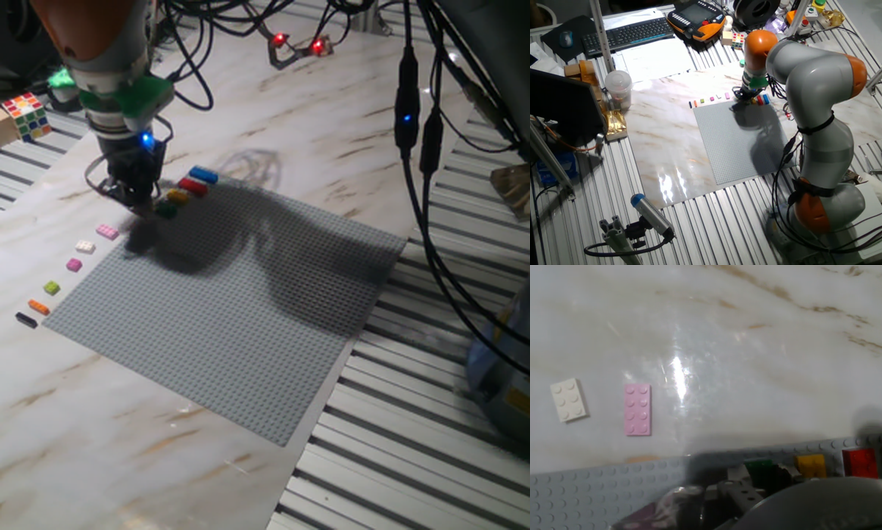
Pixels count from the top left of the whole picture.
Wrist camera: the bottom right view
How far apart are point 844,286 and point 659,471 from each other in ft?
0.572

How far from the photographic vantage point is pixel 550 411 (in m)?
0.211

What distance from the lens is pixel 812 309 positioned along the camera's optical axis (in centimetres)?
22.5

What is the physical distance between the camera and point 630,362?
0.710 feet

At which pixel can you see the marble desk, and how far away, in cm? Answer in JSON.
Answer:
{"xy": [769, 361], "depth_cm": 22.1}

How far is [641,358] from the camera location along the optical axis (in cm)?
21.7

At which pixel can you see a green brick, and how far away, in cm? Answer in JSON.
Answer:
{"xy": [759, 469], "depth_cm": 18.7}

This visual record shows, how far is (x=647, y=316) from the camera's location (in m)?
0.219

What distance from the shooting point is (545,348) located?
0.214 meters

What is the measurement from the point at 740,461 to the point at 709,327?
0.090 m

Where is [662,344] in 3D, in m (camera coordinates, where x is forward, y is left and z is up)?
(0.218, 0.029, 0.035)

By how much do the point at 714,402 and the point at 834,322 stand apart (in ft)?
0.317

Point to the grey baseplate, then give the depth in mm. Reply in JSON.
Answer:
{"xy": [557, 497], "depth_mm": 206}

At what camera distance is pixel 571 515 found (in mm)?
205

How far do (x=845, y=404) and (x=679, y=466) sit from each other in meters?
0.117

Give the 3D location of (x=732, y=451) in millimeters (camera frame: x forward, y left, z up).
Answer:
(216, -17, -35)

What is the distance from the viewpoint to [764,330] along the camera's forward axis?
22.3 centimetres
